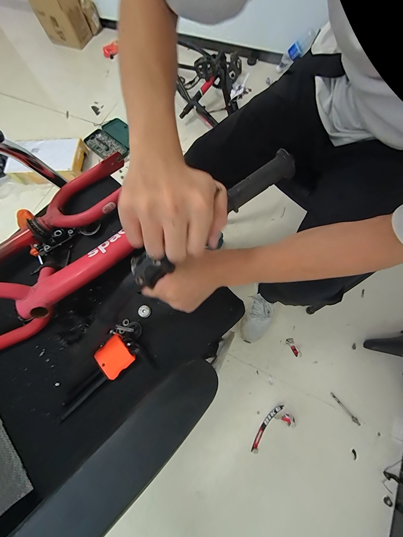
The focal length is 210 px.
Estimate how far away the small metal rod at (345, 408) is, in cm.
70.2
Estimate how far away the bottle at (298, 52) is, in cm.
111.8
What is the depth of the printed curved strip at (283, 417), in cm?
69.5
